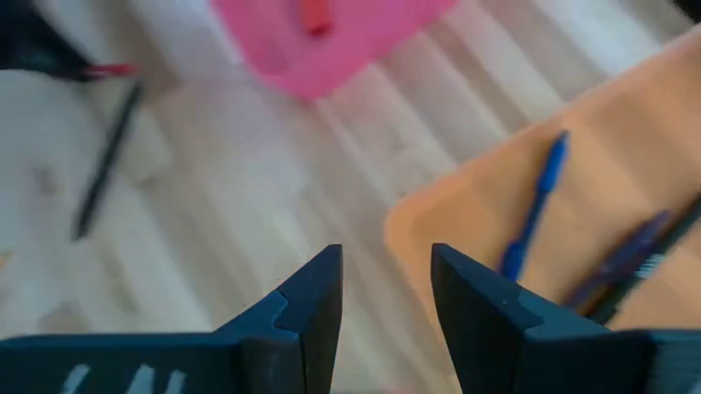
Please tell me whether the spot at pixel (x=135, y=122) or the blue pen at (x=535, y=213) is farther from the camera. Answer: the spot at pixel (x=135, y=122)
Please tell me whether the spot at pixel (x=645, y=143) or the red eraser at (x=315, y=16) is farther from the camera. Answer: the red eraser at (x=315, y=16)
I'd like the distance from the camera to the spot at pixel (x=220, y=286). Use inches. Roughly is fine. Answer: 11 in
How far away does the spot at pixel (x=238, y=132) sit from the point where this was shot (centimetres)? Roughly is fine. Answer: 29 cm
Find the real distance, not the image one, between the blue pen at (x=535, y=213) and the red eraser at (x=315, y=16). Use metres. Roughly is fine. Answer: 0.22 m
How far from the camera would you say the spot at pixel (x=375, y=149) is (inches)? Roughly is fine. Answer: 11 in
